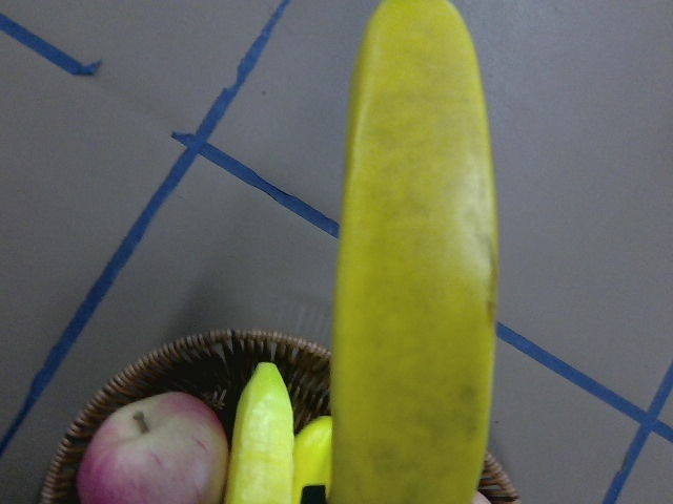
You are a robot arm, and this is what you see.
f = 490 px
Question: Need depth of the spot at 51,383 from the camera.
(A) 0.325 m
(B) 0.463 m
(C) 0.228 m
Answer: (A) 0.325 m

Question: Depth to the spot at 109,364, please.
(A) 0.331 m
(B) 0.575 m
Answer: (A) 0.331 m

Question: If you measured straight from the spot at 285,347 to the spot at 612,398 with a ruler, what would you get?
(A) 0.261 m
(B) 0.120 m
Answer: (A) 0.261 m

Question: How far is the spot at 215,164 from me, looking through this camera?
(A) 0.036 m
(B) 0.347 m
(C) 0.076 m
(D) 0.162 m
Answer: (B) 0.347 m

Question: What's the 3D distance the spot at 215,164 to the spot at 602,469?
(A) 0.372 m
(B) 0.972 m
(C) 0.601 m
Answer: (A) 0.372 m

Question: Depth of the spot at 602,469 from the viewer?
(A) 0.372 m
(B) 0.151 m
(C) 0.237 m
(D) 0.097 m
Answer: (A) 0.372 m

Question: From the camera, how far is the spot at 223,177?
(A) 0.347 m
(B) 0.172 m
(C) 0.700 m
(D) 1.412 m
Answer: (A) 0.347 m

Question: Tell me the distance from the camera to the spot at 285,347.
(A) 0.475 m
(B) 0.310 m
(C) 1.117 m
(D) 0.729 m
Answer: (B) 0.310 m

